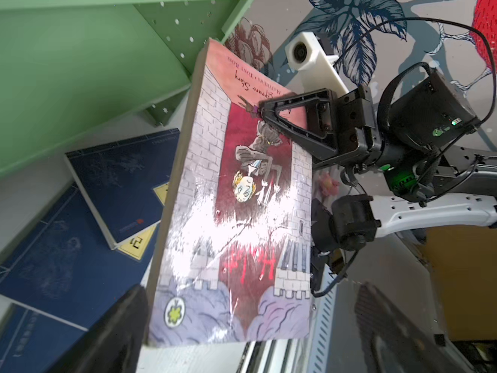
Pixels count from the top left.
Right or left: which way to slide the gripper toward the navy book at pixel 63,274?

Left

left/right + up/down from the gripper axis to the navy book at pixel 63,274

19.7 cm left, 14.2 cm down

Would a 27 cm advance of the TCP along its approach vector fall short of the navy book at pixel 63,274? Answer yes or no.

No

